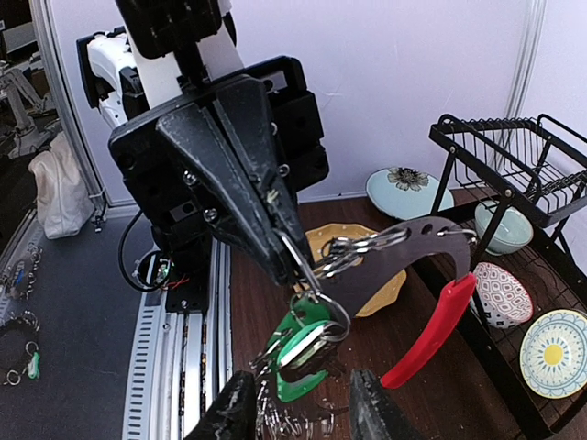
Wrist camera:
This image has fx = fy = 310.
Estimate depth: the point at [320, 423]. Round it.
around 33 centimeters

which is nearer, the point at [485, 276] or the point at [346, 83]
the point at [485, 276]

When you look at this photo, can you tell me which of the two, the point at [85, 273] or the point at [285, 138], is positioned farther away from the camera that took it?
the point at [85, 273]

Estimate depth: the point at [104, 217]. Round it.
around 62 centimeters

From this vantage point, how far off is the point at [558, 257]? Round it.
around 44 centimeters

